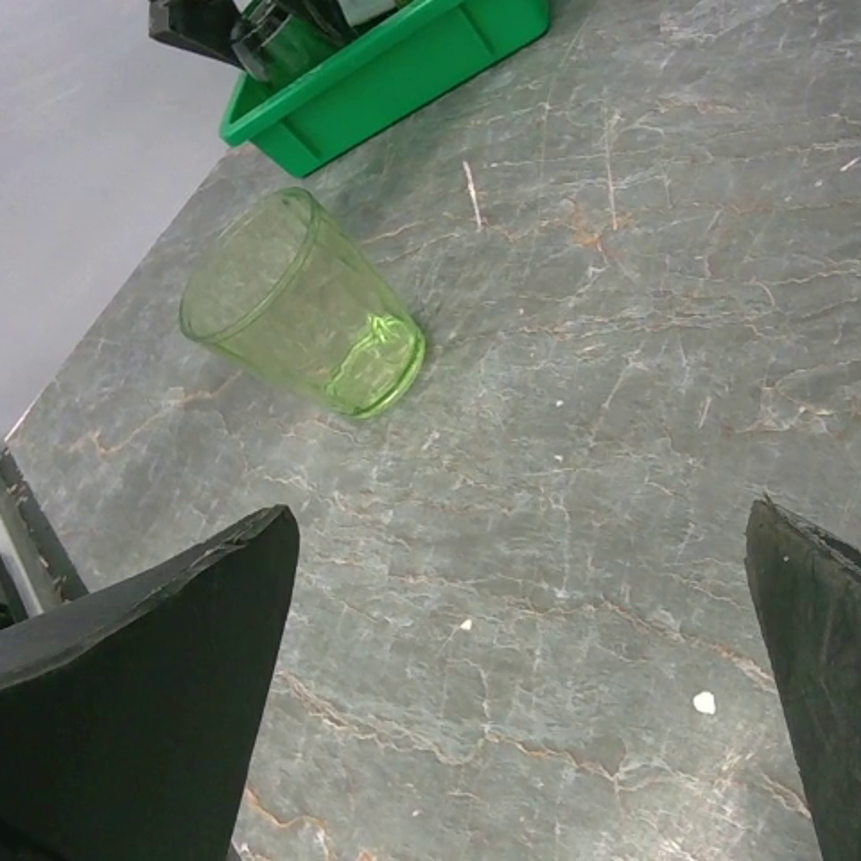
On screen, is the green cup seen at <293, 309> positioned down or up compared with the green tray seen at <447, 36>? down
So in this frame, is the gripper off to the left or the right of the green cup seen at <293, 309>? right
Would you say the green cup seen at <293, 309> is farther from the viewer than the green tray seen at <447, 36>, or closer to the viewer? closer
